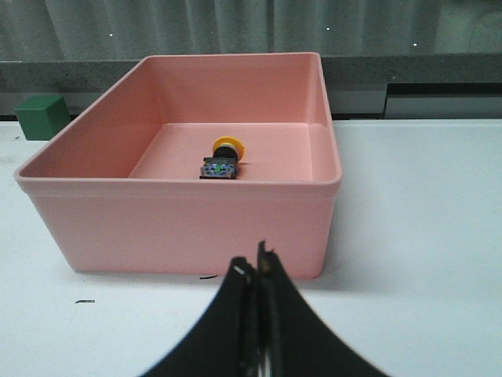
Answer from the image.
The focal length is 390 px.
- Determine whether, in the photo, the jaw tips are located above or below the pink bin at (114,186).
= below
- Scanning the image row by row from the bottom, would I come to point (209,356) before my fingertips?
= yes
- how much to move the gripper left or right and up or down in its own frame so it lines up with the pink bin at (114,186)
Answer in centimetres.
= 10.0 to the left; 3.1 down
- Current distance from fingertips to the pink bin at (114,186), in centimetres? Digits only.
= 19.0
